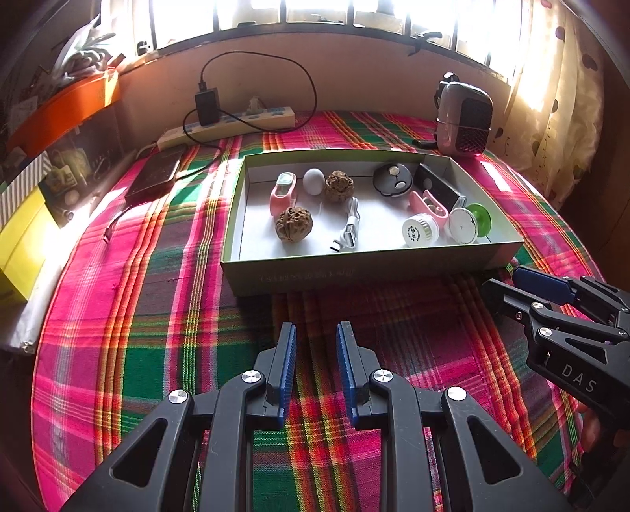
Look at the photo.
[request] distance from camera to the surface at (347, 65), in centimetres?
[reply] It's roughly 38.7 centimetres from the lens.
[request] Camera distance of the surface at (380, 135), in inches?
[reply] 14.4 inches or so.
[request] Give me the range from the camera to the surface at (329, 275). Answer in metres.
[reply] About 0.151 metres.
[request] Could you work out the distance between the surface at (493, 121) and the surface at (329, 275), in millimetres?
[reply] Roughly 800 millimetres.
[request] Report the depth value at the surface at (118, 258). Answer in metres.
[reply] That's 0.183 metres.
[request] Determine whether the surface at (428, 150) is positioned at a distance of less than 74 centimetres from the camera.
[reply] yep
